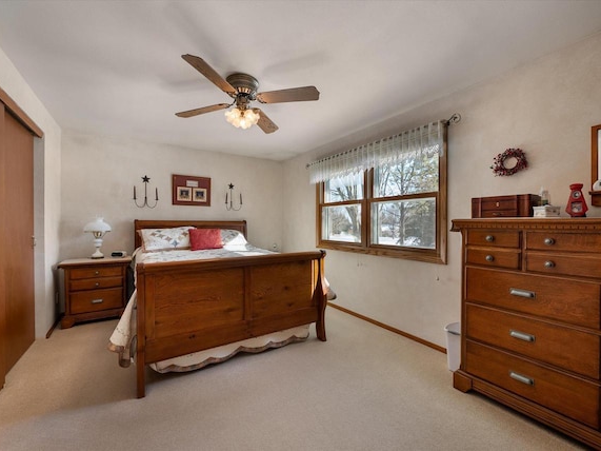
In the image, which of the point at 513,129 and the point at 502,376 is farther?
the point at 513,129

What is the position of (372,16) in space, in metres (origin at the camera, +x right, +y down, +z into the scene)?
(0.41, -1.19, 1.59)

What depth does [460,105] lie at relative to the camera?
2494 millimetres

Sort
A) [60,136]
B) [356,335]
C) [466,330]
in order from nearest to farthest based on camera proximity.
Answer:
[466,330]
[356,335]
[60,136]

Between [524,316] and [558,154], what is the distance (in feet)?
3.80

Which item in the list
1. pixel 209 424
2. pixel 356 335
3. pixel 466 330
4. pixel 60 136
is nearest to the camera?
pixel 209 424

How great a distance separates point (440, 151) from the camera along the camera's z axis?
2.59 metres

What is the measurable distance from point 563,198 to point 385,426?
6.21 feet

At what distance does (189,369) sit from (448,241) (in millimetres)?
2464

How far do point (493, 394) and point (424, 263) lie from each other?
120 cm

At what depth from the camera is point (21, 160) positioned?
95.9 inches

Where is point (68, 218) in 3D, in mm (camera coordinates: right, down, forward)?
(-3000, -89, 3592)

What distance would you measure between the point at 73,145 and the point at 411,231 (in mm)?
4319

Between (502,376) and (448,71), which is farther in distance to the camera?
(448,71)

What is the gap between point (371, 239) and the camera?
11.4ft

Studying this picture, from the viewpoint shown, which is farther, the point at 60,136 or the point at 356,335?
the point at 60,136

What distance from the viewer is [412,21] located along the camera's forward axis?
1632mm

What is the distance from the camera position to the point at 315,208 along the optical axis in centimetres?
437

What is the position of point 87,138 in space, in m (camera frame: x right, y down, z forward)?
(-2.82, -1.15, 3.68)

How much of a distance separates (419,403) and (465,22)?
2.37 metres

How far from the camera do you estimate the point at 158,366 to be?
6.82ft

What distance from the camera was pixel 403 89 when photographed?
2.45 metres

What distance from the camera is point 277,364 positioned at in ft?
7.69
